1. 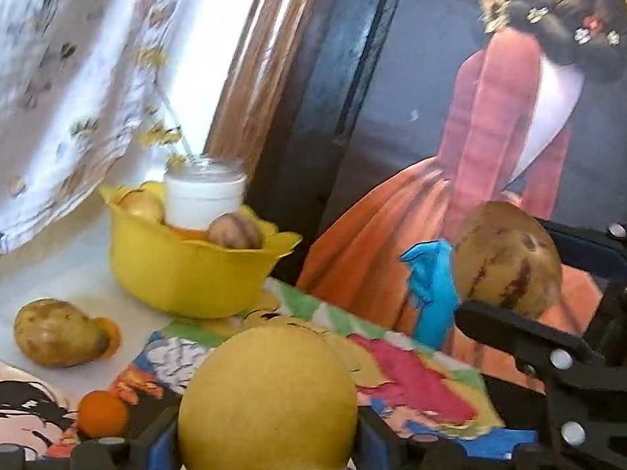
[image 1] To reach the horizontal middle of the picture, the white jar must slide right.
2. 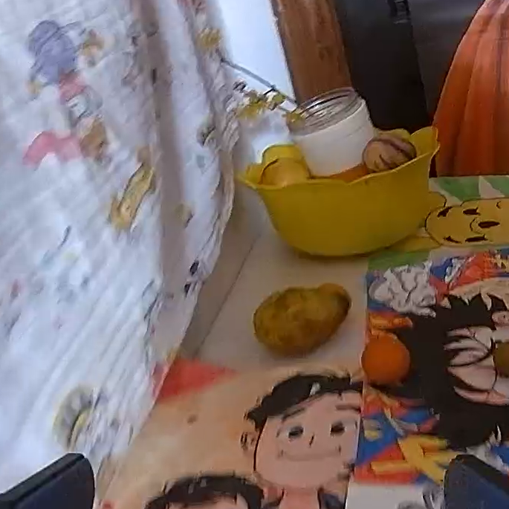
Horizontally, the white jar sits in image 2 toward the right.
